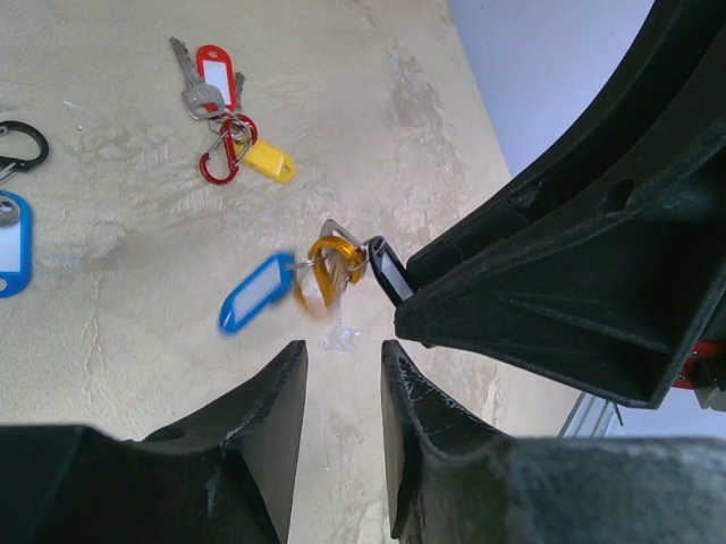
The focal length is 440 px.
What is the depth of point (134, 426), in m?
0.218
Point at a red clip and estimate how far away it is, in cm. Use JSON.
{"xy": [225, 135], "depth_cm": 27.6}
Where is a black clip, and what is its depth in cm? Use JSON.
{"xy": [11, 164], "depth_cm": 19.8}
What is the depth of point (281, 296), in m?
0.292
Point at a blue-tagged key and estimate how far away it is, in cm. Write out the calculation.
Pixel: (268, 283)
Edges: (245, 279), (268, 305)
Size in the image = sqrt((268 - 245)^2 + (305 - 279)^2) = 35 px
Real size ≈ 2.2 cm
Depth = focal length * real size / size in the image = 440 * 2.2 / 35 = 27.7 cm
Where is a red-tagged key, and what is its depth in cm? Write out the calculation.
Pixel: (212, 59)
Edges: (200, 47), (235, 90)
Size in the image = sqrt((235 - 200)^2 + (90 - 47)^2) = 55 px
Real size ≈ 3.4 cm
Depth = focal length * real size / size in the image = 440 * 3.4 / 55 = 27.2 cm
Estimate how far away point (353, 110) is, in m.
0.375
